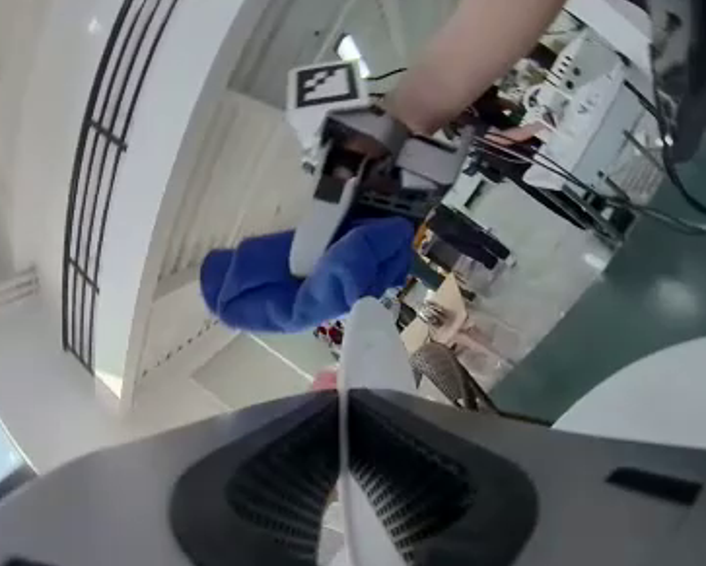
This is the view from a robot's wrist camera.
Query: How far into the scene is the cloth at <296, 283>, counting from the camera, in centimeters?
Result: 20
